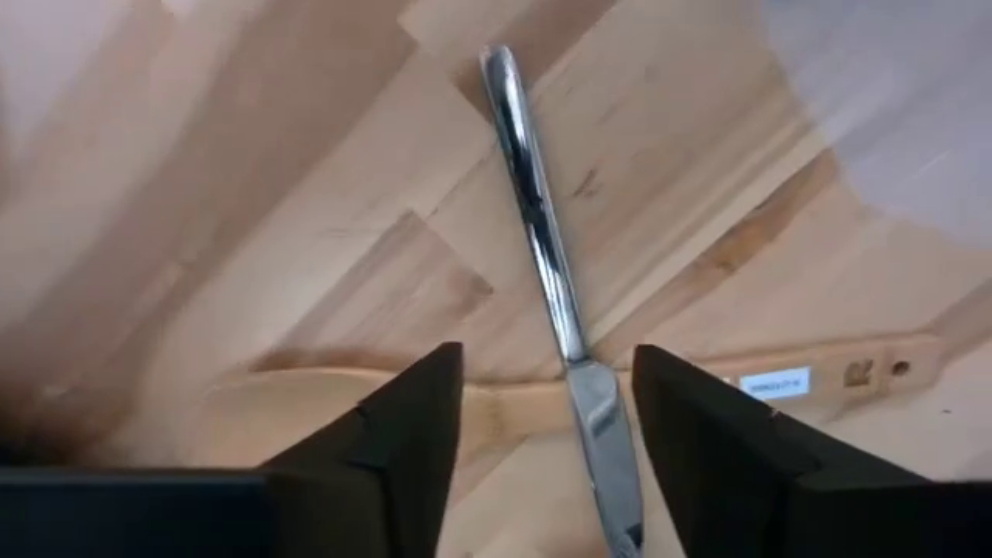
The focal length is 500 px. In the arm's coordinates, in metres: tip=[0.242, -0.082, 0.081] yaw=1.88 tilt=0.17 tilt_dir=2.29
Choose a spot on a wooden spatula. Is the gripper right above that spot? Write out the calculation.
Wooden spatula: pixel (512, 406)
Spot straight below the gripper: (490, 269)
Offset right in the image ~ 0.007 m
Offset up in the image ~ -0.059 m
Image right, in the arm's axes = (cos(yaw), sin(yaw)) = (cos(1.88), sin(1.88)) = (-0.304, 0.953)
Image up, in the arm's axes = (-sin(yaw), cos(yaw)) = (-0.953, -0.304)
Move = offset right * image right + offset up * image up = 0.007 * (-0.304, 0.953) + (-0.059) * (-0.953, -0.304) = (0.054, 0.025) m
Goal = tip + move = (0.242, -0.082) + (0.054, 0.025) = (0.296, -0.057) m
Distance to move = sqrt(0.054**2 + 0.025**2) = 0.060 m
Lined up (within 0.02 m)? 0.060 >= 0.02, so no
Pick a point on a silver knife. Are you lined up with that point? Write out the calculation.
Silver knife: pixel (546, 287)
Spot straight below the gripper: (490, 269)
Offset right in the image ~ 0.021 m
Offset up in the image ~ -0.007 m
Image right, in the arm's axes = (cos(yaw), sin(yaw)) = (cos(1.88), sin(1.88)) = (-0.304, 0.953)
Image up, in the arm's axes = (-sin(yaw), cos(yaw)) = (-0.953, -0.304)
Move = offset right * image right + offset up * image up = 0.021 * (-0.304, 0.953) + (-0.007) * (-0.953, -0.304) = (0.000, 0.022) m
Goal = tip + move = (0.242, -0.082) + (0.000, 0.022) = (0.242, -0.060) m
Distance to move = sqrt(0.000**2 + 0.022**2) = 0.022 m
Lined up (within 0.02 m)? 0.022 >= 0.02, so no
